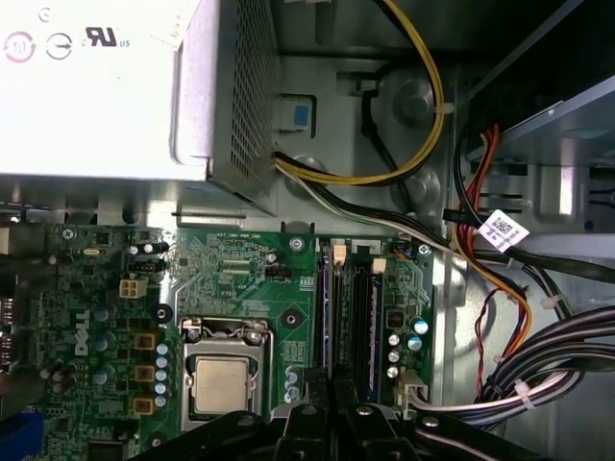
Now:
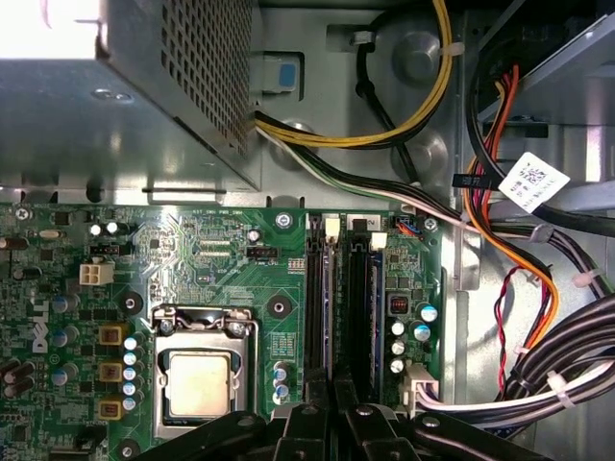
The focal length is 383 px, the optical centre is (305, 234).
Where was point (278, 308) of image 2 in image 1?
[290, 320]
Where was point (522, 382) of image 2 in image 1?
[495, 388]
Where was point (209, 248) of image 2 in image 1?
[231, 266]
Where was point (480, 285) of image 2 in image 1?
[466, 302]
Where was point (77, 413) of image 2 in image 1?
[113, 408]
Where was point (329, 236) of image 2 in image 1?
[336, 260]
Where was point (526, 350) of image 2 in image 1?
[503, 359]
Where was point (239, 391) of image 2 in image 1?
[256, 391]
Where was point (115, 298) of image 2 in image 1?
[148, 308]
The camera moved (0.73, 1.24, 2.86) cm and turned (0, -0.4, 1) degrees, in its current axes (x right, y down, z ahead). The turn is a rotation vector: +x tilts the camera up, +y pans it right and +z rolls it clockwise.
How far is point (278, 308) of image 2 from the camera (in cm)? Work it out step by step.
Same point in image 1: (290, 320)
Lens distortion: small
Without the rotation = (290, 320) rotated by (0, 0.4, -1) degrees = (294, 320)
Shift in x = 294 - 278 = 16 px
Pixels from centre = 294 - 305 = -11 px
Depth = (focal length * move right - pixels from centre * move ahead) / shift = (383 * 0.73 - (-11) * 2.86) / 16 = (279.59 - (-31.46)) / 16 = 311.05 / 16 = 19.4 cm
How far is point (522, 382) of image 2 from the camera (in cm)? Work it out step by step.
Same point in image 1: (495, 388)
Lens distortion: small
Without the rotation = (495, 388) rotated by (0, 0.4, -1) degrees = (501, 385)
Shift in x = 501 - 522 = -21 px
Pixels from centre = 501 - 305 = 196 px
Depth = (focal length * move right - pixels from centre * move ahead) / shift = (383 * 0.73 - 196 * 2.86) / (-21) = (279.59 - 560.56) / (-21) = -280.97 / (-21) = 13.4 cm
